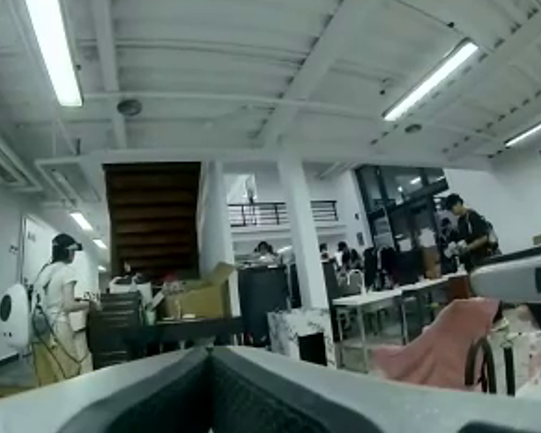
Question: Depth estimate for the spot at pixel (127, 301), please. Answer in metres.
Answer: ~2.555m

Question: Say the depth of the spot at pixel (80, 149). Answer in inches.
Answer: ~112.0in

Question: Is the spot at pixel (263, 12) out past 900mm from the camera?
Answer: yes

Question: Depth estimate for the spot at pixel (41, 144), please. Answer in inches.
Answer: ~99.8in

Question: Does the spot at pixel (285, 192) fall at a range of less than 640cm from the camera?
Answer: yes

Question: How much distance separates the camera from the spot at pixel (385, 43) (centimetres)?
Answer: ~230.8cm

